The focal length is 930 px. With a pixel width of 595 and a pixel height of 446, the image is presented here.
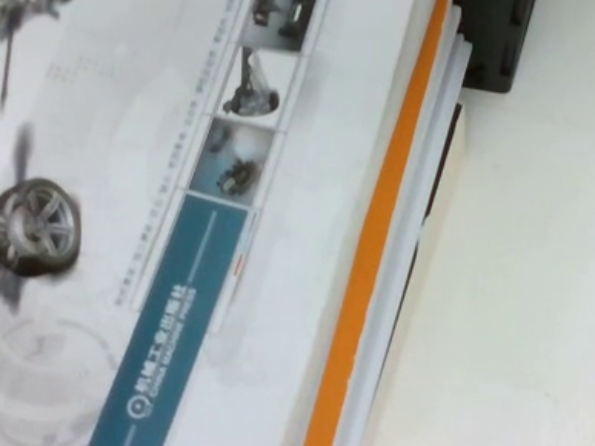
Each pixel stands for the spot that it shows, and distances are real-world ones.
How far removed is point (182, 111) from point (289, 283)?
6.8cm

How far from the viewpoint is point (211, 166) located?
11.39 inches

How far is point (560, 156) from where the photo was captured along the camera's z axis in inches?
14.61

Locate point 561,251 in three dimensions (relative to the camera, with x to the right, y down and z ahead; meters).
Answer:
(0.102, 0.011, 0.360)

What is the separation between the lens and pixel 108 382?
272 millimetres

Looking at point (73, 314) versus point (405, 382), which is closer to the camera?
point (73, 314)

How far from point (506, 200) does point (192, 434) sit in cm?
16.9

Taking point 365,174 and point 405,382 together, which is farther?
point 405,382

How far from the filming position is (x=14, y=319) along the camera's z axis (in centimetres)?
28.2

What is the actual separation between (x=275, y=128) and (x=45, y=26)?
0.09m

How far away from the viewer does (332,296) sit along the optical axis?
0.28m

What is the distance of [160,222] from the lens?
0.938 ft

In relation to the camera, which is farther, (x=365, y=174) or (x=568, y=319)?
(x=568, y=319)

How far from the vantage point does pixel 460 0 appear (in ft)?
1.07

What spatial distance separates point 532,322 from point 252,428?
138 mm

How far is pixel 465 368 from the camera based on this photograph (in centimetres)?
35.0

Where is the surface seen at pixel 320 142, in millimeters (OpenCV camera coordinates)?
(7, -25, 284)

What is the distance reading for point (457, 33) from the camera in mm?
345

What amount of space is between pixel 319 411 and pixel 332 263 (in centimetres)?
4.5

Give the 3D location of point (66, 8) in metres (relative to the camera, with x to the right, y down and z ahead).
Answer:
(-0.077, -0.071, 0.316)
